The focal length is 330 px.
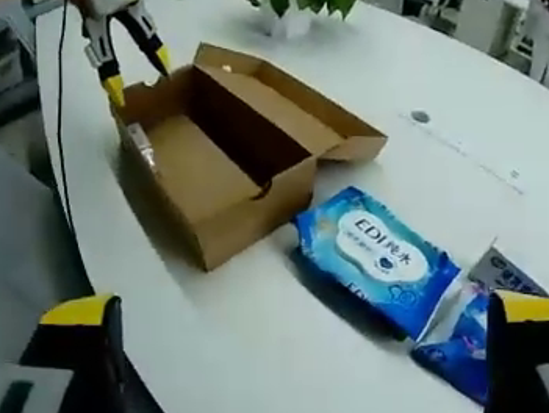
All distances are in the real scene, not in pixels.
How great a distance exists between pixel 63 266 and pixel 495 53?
348.3 centimetres

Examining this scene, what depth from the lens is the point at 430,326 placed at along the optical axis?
0.950 ft

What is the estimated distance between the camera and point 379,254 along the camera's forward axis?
0.324 m

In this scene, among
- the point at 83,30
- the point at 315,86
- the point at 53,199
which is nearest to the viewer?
the point at 83,30

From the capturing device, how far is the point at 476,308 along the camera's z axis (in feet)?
0.870

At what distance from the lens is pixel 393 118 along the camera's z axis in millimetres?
558

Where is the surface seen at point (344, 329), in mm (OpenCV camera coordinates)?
(69, 128, 318)

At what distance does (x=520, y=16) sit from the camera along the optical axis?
2.083 metres

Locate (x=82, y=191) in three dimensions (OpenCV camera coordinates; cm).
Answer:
(-28.4, -1.2, 42.8)

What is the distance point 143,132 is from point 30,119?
2120mm

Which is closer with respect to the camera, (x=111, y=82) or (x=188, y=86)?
(x=111, y=82)

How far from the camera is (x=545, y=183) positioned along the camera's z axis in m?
0.446

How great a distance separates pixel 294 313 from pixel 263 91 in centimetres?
38.7

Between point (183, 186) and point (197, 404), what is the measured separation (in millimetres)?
279

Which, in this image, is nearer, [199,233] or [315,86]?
[199,233]

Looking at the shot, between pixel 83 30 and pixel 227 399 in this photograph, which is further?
pixel 83 30

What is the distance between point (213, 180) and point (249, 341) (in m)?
0.226

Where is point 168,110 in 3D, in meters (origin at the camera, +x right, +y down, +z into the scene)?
(-0.182, -0.156, 0.518)

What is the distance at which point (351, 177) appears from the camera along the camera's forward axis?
1.500 feet

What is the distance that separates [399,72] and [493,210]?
1.381ft

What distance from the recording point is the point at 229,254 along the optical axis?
359mm

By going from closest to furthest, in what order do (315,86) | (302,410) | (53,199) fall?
(302,410), (53,199), (315,86)

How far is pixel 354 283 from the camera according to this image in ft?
1.000
